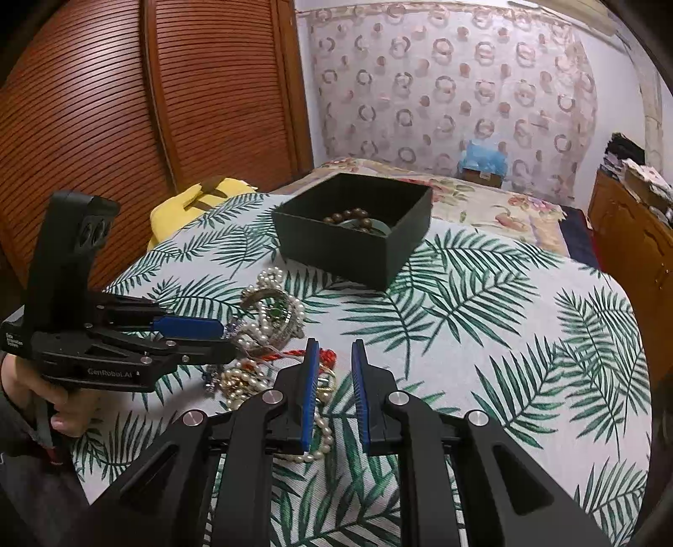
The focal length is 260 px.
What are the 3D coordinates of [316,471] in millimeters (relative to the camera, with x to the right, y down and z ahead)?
(-11, 108, 121)

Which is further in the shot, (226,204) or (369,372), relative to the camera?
(226,204)

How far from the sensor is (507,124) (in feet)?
4.290

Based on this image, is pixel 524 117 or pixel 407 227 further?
pixel 524 117

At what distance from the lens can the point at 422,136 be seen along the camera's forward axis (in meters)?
1.712

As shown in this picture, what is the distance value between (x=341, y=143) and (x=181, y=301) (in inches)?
88.23

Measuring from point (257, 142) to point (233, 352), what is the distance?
3.861ft

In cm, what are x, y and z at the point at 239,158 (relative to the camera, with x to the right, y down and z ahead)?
(-42.5, -55.6, 100.1)

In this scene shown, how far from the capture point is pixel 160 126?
24.33 inches

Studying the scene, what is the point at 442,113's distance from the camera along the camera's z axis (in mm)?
1519

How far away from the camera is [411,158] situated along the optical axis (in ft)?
6.153

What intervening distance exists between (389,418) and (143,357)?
0.124 m

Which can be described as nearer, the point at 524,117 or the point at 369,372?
the point at 369,372

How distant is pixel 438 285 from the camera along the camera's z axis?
0.737 feet

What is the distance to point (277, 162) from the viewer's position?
1.216 metres

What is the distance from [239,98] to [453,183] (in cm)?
108.9

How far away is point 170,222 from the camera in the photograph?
1.839 feet
